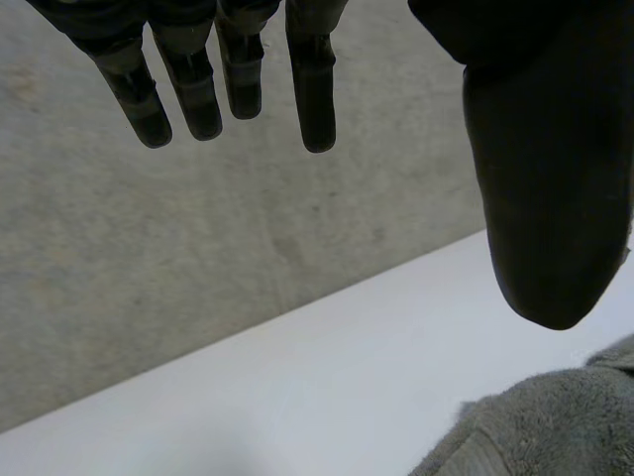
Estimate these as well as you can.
Between the point at (423, 453) and the point at (132, 338), what's closest to the camera? Answer: The point at (423, 453)
Compute the depth of the point at (257, 255) in camera coordinates. Answer: About 24.7 inches
how about the point at (263, 118), is it farther than 10 inches from the camera
Return a boolean. Answer: True
Estimate the distance that separates the point at (196, 190) and the point at (423, 453). Answer: About 17.6 inches
How far does the point at (196, 190) lie from the point of view of this shot? Answer: About 22.7 inches
